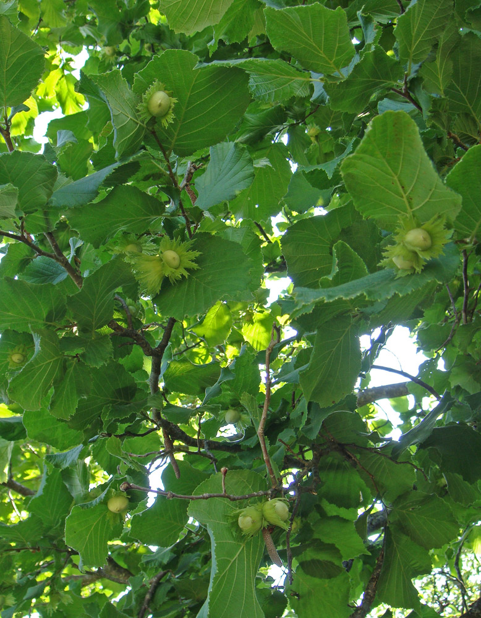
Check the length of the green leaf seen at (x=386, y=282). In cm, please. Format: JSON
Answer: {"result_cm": 11.0}
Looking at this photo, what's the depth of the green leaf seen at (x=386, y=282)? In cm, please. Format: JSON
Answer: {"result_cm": 51.2}
